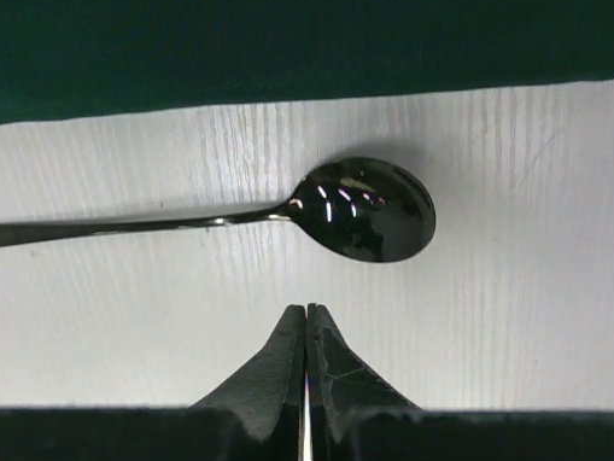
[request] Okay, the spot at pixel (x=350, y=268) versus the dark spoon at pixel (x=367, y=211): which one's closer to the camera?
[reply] dark spoon at pixel (x=367, y=211)
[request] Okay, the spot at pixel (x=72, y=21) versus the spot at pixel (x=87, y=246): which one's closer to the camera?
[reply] spot at pixel (x=72, y=21)
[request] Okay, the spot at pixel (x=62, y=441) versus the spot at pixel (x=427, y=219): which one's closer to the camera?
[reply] spot at pixel (x=62, y=441)
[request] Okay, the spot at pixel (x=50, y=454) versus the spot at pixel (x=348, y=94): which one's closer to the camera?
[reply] spot at pixel (x=50, y=454)
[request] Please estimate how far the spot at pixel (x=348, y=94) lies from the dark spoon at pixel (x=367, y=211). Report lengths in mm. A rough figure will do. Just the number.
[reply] 38
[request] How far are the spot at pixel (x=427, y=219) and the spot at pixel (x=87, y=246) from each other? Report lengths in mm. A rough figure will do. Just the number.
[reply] 144
